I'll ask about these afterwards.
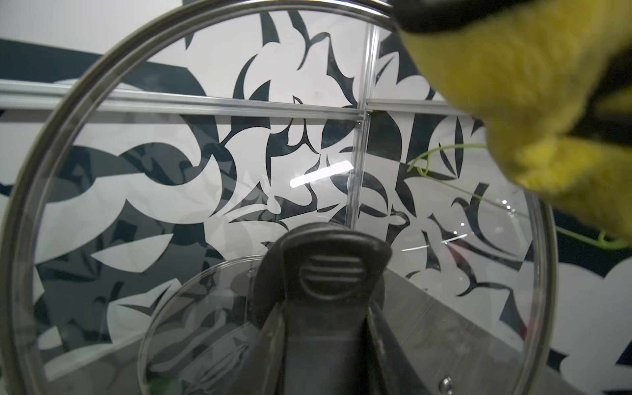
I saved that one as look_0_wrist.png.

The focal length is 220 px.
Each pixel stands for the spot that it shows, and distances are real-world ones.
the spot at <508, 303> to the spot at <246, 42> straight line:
784 millimeters
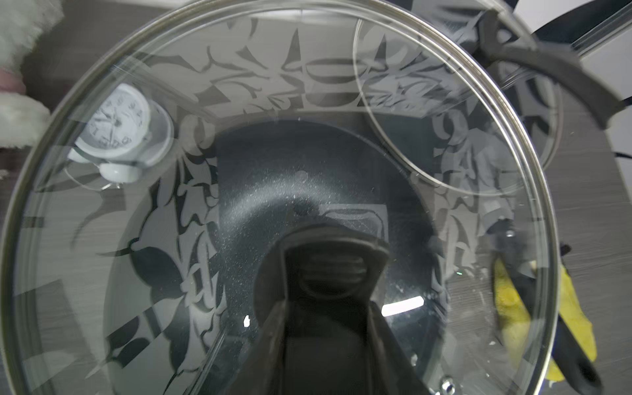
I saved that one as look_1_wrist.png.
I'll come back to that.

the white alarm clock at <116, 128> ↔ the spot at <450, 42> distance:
339 millimeters
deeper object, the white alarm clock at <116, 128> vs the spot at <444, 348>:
the white alarm clock at <116, 128>
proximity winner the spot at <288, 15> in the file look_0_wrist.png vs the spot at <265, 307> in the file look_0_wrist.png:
the spot at <265, 307> in the file look_0_wrist.png
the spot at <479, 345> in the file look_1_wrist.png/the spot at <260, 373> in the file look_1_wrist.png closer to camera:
the spot at <260, 373> in the file look_1_wrist.png
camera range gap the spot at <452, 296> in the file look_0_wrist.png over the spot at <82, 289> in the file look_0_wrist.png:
222 millimeters
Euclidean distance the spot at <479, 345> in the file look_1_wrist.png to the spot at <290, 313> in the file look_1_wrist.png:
217 millimeters
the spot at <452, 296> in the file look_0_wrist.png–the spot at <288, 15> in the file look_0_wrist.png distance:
769 millimeters
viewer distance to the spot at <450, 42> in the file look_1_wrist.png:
134 millimeters
